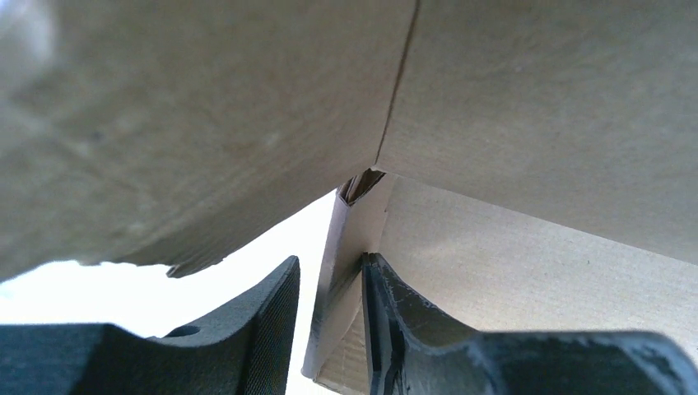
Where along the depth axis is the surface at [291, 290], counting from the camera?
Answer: 12.0 cm, roughly.
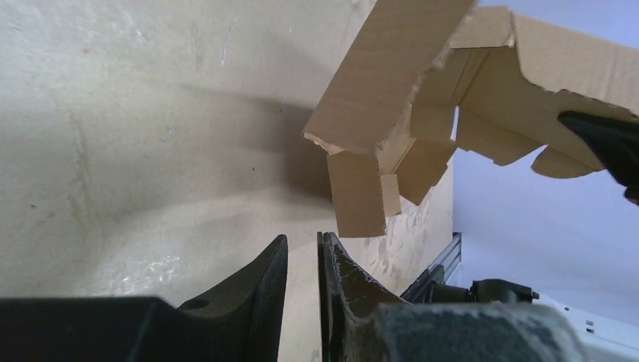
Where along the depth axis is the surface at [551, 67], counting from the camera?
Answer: 14.4 cm, roughly.
